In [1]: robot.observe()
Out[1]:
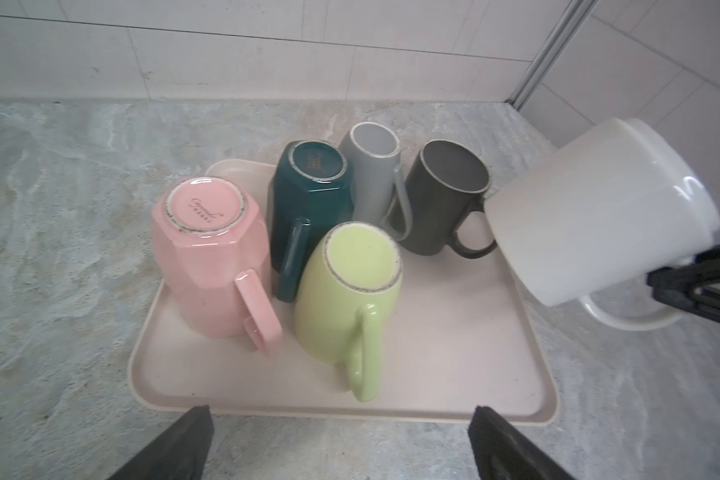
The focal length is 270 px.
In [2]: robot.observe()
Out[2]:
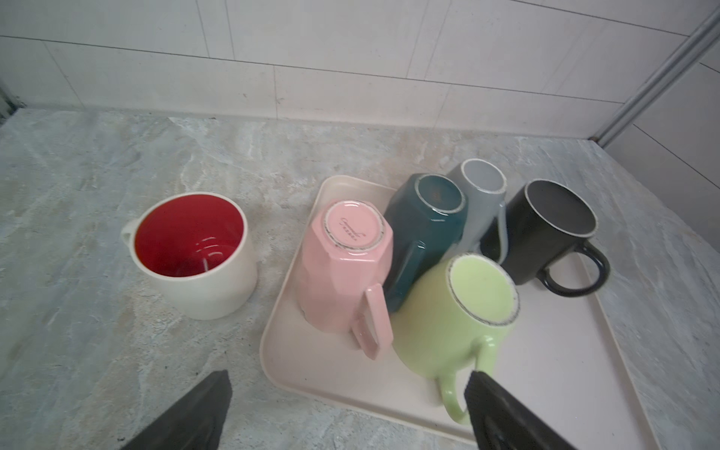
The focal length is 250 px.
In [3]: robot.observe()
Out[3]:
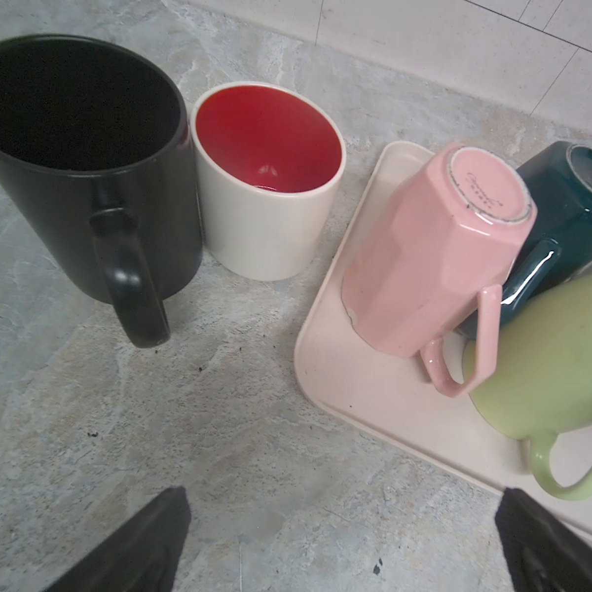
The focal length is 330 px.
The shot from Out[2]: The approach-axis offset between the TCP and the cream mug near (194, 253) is 16.7 cm.
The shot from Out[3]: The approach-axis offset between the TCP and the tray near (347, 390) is 11.0 cm.
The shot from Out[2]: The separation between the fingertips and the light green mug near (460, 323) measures 11.7 cm.
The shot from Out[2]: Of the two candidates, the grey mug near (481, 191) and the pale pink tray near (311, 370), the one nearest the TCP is the pale pink tray.
